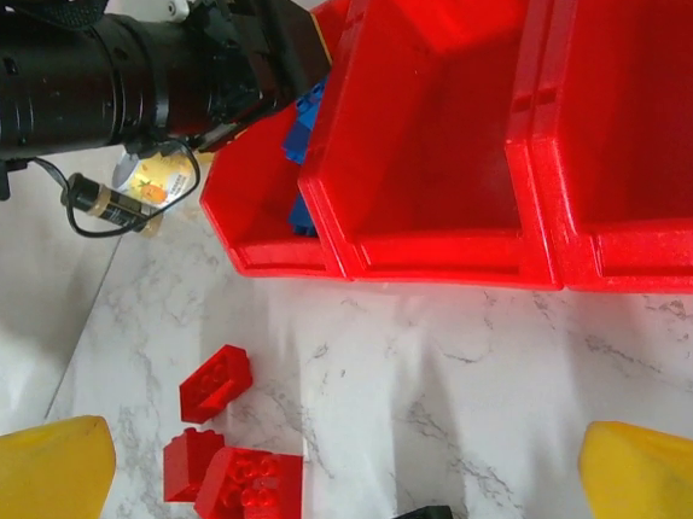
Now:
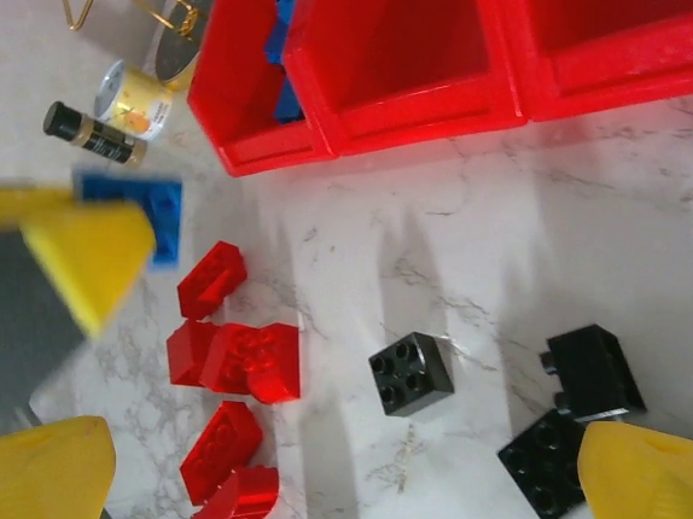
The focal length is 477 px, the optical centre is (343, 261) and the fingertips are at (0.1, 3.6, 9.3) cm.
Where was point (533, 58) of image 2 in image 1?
[570, 231]
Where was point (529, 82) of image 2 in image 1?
[565, 252]
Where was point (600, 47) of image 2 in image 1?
[648, 233]
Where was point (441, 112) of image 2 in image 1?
[465, 261]
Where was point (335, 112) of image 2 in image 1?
[350, 241]
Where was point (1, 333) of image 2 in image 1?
out of view
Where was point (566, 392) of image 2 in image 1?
out of view
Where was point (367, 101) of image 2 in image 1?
[386, 235]
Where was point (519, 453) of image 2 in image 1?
out of view
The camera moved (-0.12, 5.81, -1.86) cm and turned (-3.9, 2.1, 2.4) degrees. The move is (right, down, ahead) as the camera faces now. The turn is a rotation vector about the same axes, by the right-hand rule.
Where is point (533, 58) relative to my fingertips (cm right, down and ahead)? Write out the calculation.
In image 1: (570, 231)
Lens distortion: small
Without the rotation = (570, 231) rotated by (3.9, -2.1, -2.4) degrees = (548, 190)
Shift in y = 190 - 58 = 132 px
Pixels from centre = 190 - 261 = -71 px
Depth = (focal length * move down - pixels from centre * move ahead) / shift = (477 * 5.81 - (-71) * (-1.86)) / 132 = (2771.37 - 132.06) / 132 = 2639.31 / 132 = 20.0 cm
Right of the camera = (x - centre x) * depth / focal length = (533 - 343) * 20.0 / 477 = 8.0 cm
Down from the camera = (y - centre y) * depth / focal length = (58 - 261) * 20.0 / 477 = -8.5 cm
From the fingertips = (right, down, depth) - fingertips = (8.0, -8.5, 20.0) - (0.1, 3.6, 9.3) = (7.9, -12.1, 10.7) cm
If I closed now, would that point be between the fingertips? no
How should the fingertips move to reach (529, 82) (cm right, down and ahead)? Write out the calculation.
In image 1: (565, 252)
Lens distortion: small
Without the rotation = (565, 252) rotated by (3.9, -2.1, -2.4) degrees = (544, 211)
Shift in y = 211 - 82 = 129 px
Pixels from centre = 211 - 261 = -50 px
Depth = (focal length * move down - pixels from centre * move ahead) / shift = (477 * 5.81 - (-50) * (-1.86)) / 129 = (2771.37 - 93) / 129 = 2678.37 / 129 = 20.8 cm
Right of the camera = (x - centre x) * depth / focal length = (529 - 343) * 20.8 / 477 = 8.1 cm
Down from the camera = (y - centre y) * depth / focal length = (82 - 261) * 20.8 / 477 = -7.8 cm
From the fingertips = (right, down, depth) - fingertips = (8.1, -7.8, 20.8) - (0.1, 3.6, 9.3) = (8.0, -11.4, 11.5) cm
If I closed now, would that point be between the fingertips? no
